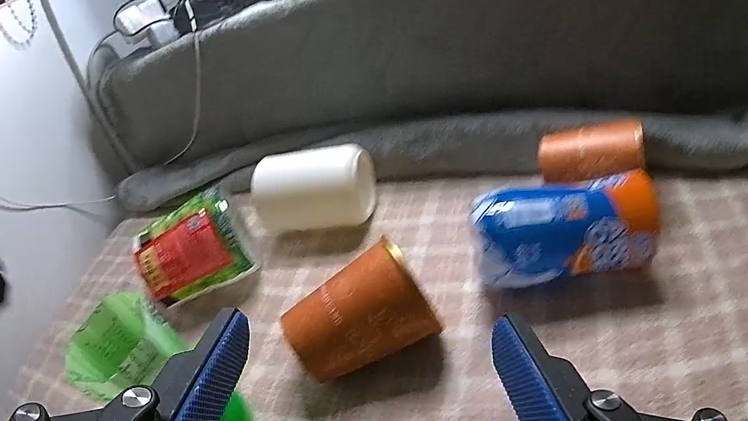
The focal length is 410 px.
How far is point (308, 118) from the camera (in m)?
0.447
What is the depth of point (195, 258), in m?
0.311
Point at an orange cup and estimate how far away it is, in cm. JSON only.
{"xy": [370, 310], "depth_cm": 22.5}
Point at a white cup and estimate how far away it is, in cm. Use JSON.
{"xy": [326, 187], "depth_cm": 34.0}
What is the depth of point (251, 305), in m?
0.333
